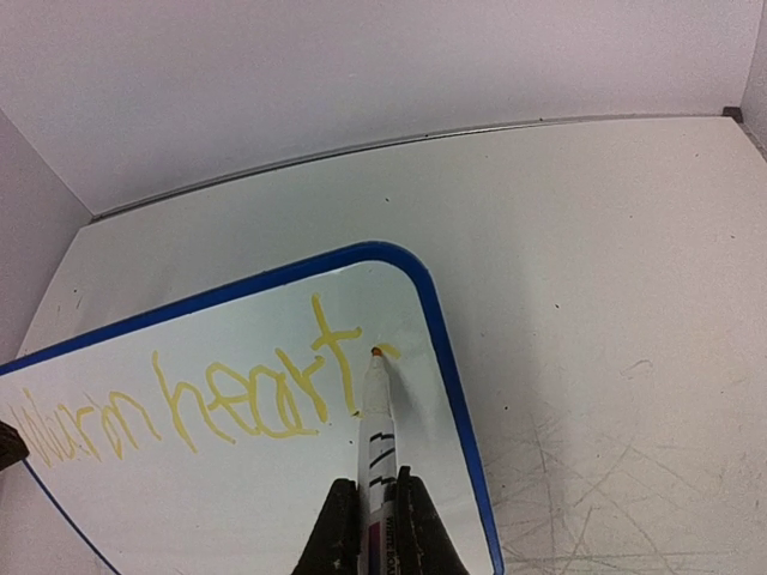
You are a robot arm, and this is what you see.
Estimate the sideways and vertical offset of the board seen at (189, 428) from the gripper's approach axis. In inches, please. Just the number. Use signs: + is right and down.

[-3.4, 1.7]

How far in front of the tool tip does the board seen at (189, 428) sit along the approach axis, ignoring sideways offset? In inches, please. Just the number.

2.4

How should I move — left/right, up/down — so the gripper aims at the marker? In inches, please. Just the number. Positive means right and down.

[-0.1, -0.5]

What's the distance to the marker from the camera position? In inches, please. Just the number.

3.3

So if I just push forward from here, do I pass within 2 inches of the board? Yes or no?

no

